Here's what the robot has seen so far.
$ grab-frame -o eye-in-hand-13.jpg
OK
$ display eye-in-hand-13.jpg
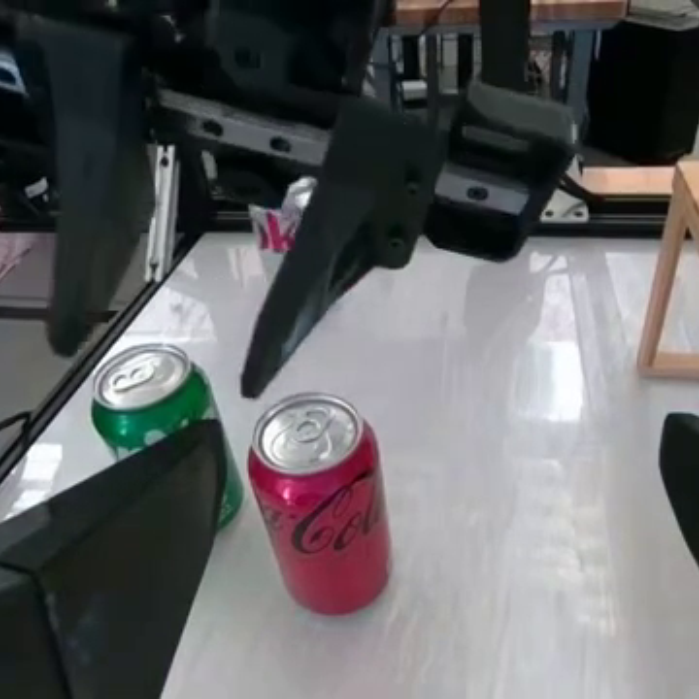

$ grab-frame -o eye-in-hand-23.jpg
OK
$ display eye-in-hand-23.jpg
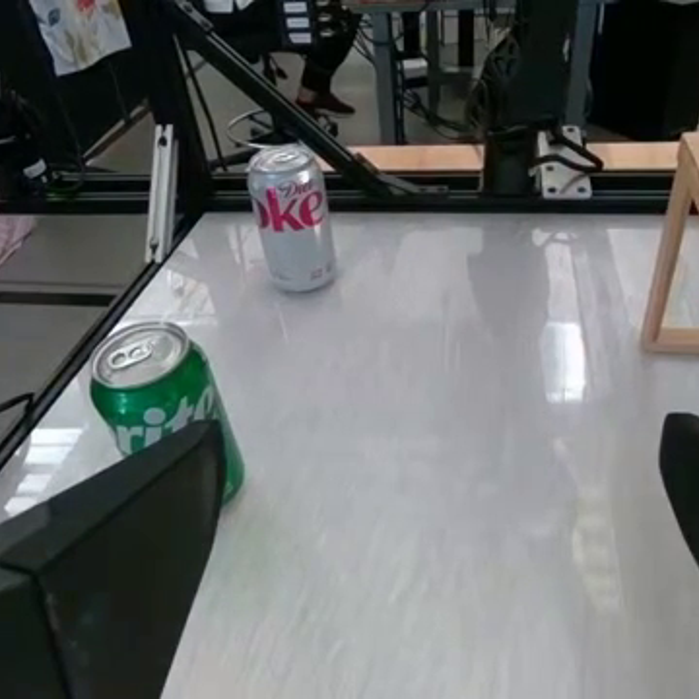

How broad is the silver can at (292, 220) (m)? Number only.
0.064
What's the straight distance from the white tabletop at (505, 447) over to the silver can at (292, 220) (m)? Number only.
0.271
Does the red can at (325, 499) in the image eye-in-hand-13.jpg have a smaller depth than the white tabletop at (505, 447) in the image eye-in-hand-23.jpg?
yes
